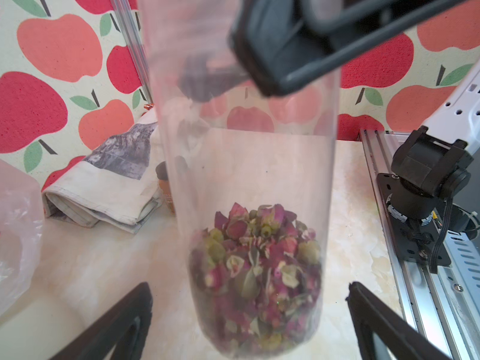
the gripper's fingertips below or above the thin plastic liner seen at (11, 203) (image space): below
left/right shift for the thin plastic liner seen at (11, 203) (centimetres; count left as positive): +19.9
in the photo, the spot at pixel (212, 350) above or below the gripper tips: below
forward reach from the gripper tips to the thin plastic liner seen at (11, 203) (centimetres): 7.7
